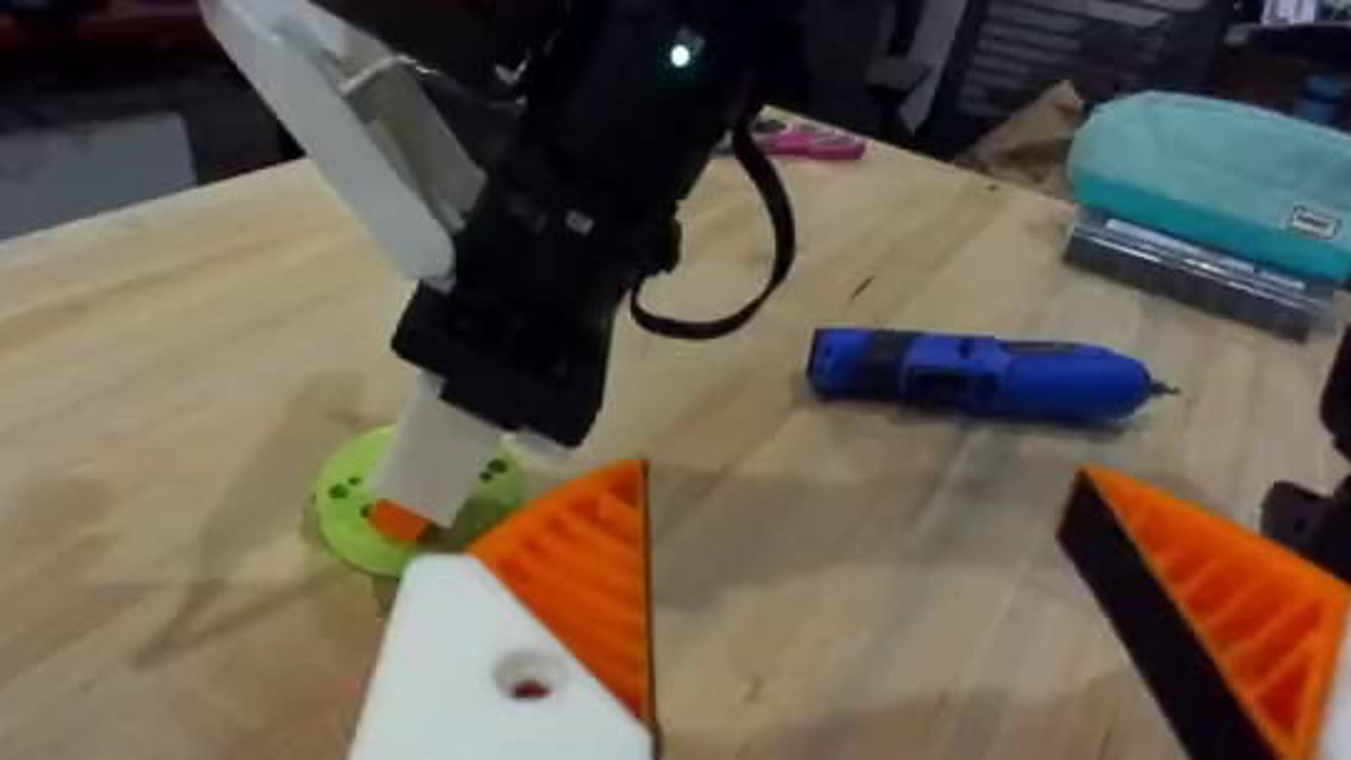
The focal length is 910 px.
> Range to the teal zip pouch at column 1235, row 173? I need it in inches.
27.6 inches.
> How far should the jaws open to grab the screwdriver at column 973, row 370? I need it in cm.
4.8 centimeters.
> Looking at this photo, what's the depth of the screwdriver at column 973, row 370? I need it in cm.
52.0 centimeters.
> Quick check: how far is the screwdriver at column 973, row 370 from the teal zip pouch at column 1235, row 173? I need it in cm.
36.6 centimeters.
